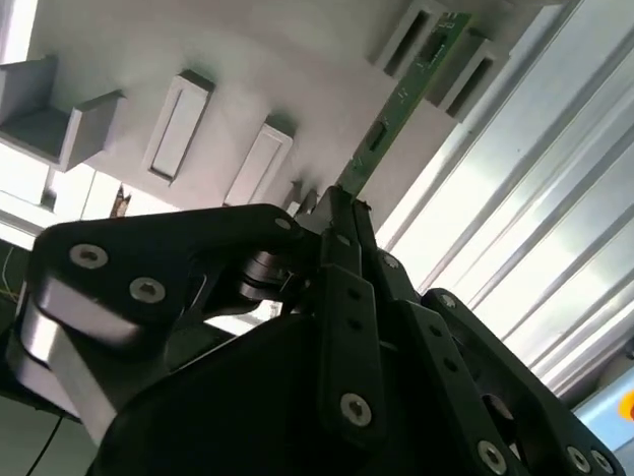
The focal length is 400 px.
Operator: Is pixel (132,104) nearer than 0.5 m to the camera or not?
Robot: yep
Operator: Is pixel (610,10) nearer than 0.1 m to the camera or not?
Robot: nope
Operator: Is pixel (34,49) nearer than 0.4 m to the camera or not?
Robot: yep
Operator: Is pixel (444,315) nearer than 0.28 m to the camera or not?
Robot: yep
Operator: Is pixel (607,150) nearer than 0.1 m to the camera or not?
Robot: nope
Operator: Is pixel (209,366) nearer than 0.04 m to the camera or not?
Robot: nope
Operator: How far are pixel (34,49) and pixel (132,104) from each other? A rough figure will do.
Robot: ~0.05 m
